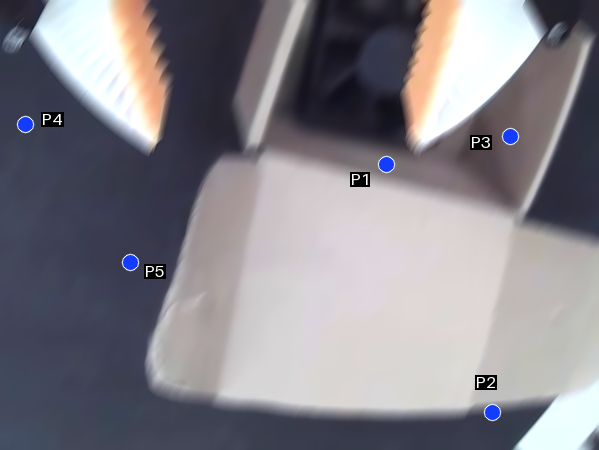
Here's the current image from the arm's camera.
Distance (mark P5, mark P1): 201 millimetres
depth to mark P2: 573 millimetres
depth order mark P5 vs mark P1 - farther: Mark P5
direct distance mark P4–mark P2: 605 millimetres
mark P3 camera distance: 304 millimetres
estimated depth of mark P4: 297 millimetres
